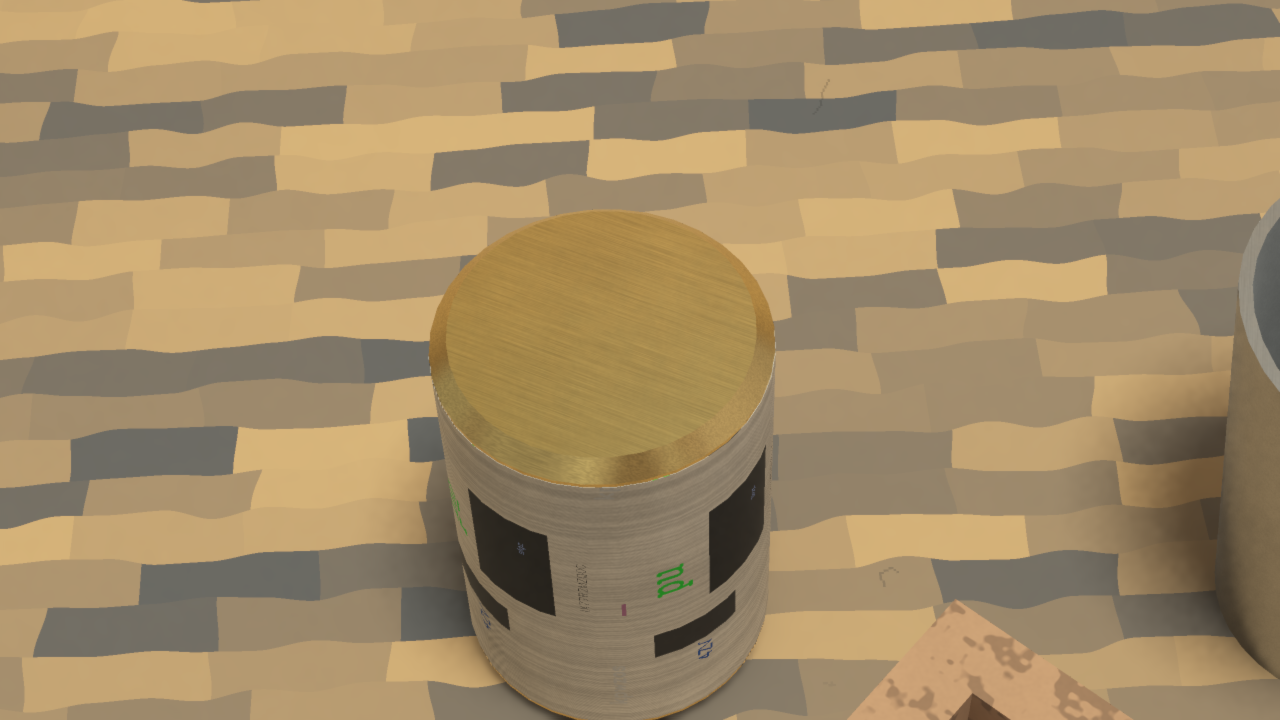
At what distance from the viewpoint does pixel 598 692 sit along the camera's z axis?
0.548 meters

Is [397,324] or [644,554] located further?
[397,324]

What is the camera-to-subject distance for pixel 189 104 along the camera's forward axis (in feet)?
2.268

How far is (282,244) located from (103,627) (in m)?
0.128

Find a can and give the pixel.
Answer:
(609, 459)

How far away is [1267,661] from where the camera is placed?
56.5 cm

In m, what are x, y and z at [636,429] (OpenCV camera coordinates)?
(-0.001, 0.014, 0.482)

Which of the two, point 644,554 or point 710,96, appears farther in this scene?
point 710,96

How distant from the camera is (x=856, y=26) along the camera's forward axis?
2.307ft

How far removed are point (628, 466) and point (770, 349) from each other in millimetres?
43

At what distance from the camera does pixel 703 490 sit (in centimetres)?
49.2

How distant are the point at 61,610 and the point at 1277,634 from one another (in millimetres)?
297

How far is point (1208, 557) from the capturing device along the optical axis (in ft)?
1.929

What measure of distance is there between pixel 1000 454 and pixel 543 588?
0.490 feet

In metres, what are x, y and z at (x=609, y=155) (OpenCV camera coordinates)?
(-0.009, -0.059, 0.675)

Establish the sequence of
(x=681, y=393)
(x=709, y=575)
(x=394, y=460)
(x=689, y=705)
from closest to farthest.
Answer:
1. (x=681, y=393)
2. (x=709, y=575)
3. (x=689, y=705)
4. (x=394, y=460)

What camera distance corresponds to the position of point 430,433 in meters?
0.617

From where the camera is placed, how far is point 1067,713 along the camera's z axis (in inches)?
12.47
